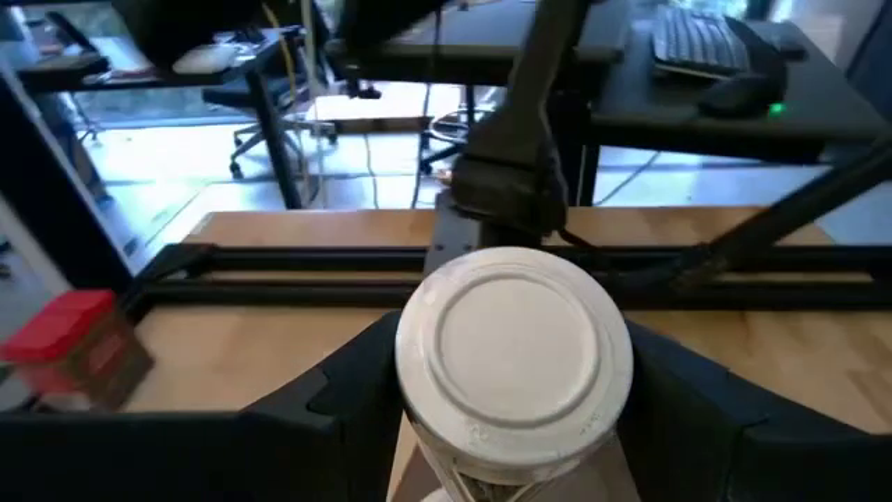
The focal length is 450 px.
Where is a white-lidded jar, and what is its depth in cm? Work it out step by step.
Pixel: (512, 357)
Opposite edges: (396, 374), (633, 374)
Size in pixels = 633 − 396 = 237 px
Physical size ≈ 4.3 cm
Distance from the camera = focal length × physical size ÷ size in pixels = 450 × 4.3 ÷ 237 = 8.2 cm
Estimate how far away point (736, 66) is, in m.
0.65
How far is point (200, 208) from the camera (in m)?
2.30
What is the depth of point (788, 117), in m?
0.58
